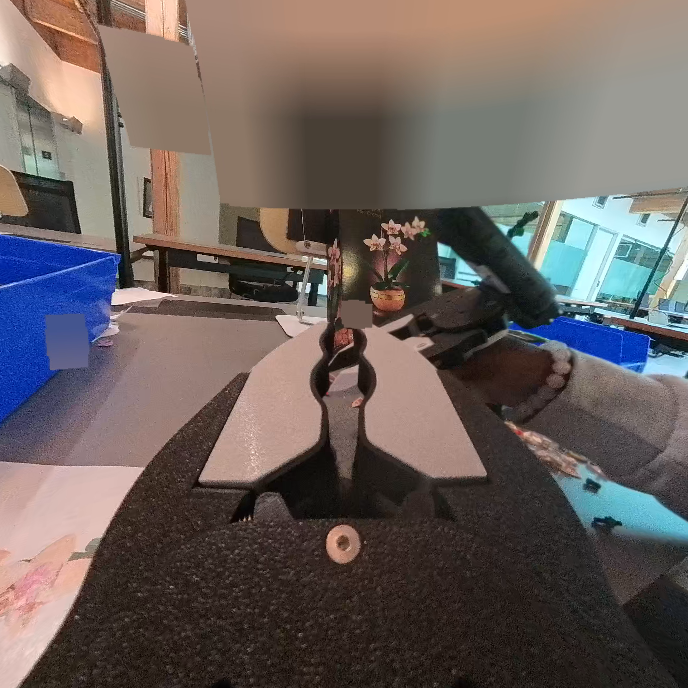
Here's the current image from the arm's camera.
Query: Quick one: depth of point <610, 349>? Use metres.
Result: 0.481 m
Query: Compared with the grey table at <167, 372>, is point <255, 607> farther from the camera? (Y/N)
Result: N
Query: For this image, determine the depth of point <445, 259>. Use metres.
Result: 3.514 m
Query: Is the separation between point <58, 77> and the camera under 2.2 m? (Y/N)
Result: N
